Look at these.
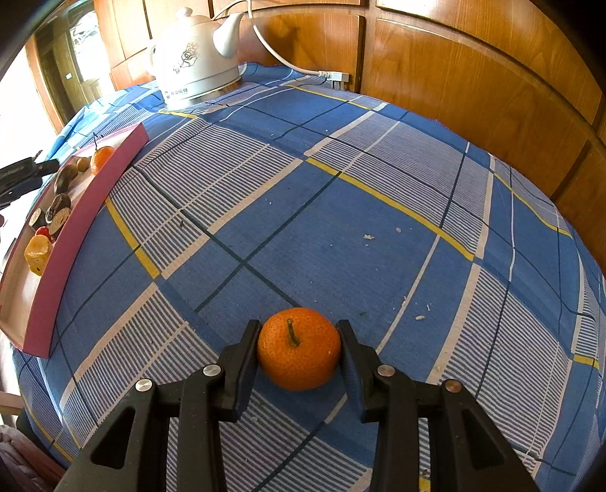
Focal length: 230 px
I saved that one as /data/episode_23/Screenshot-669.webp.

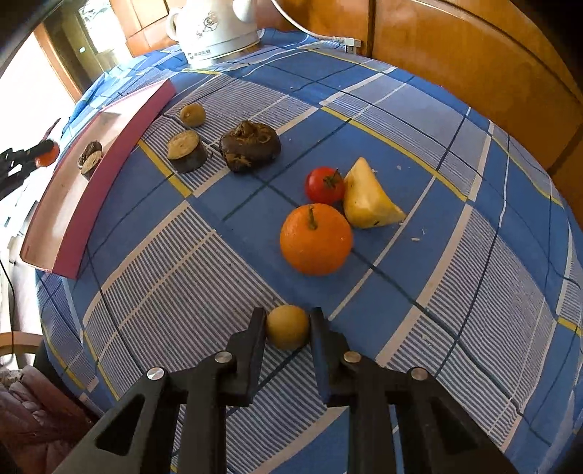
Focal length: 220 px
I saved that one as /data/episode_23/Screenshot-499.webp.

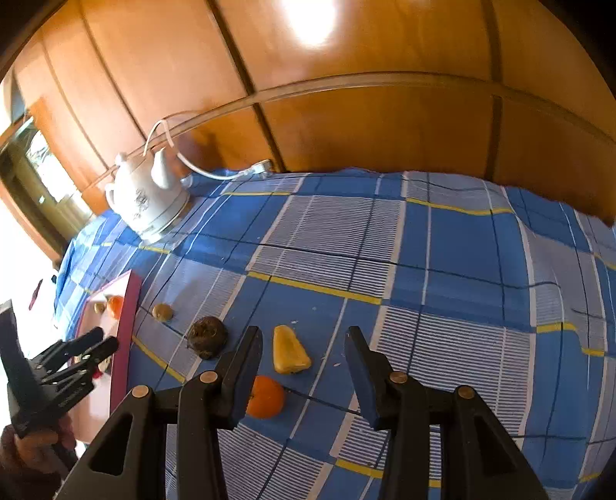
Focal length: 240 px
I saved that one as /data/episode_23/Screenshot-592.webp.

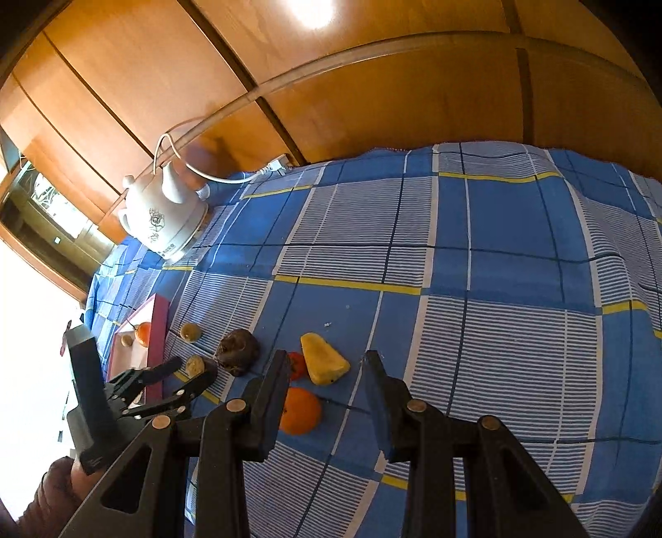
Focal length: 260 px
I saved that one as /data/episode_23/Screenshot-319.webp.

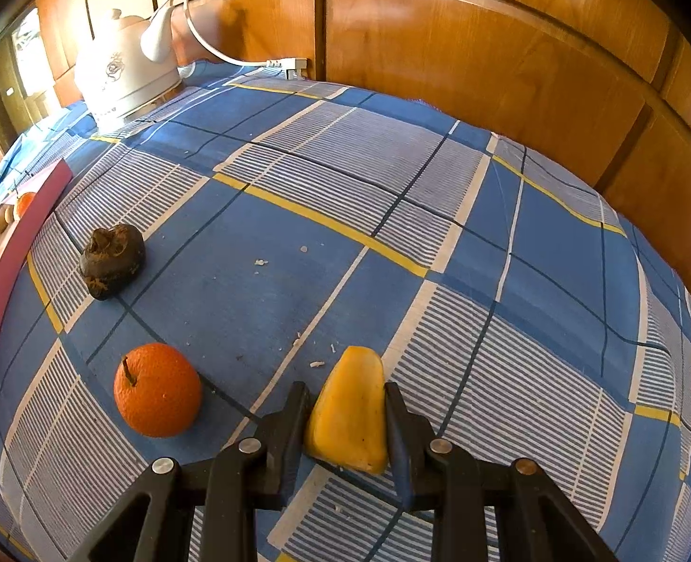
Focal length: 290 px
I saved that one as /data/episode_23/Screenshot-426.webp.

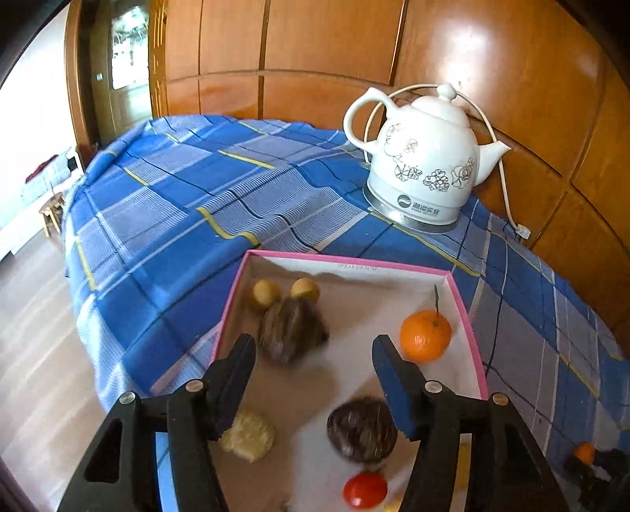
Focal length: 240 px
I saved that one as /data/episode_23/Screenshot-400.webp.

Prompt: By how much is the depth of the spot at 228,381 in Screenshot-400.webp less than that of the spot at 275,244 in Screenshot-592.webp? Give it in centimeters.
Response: 23.6 cm.

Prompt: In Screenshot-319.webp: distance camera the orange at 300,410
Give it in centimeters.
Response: 17.2 cm.

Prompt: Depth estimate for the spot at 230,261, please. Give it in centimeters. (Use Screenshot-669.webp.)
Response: 14.5 cm.

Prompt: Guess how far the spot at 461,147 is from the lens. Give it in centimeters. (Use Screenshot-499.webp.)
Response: 16.3 cm.

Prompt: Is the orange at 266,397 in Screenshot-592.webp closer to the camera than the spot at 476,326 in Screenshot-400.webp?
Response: Yes.

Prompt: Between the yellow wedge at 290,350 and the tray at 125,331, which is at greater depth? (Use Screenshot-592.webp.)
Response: The tray.

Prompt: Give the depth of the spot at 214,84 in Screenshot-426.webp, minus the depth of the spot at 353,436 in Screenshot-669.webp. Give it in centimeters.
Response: 22.8 cm.

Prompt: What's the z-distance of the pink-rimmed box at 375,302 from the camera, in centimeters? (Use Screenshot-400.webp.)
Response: 20.8 cm.

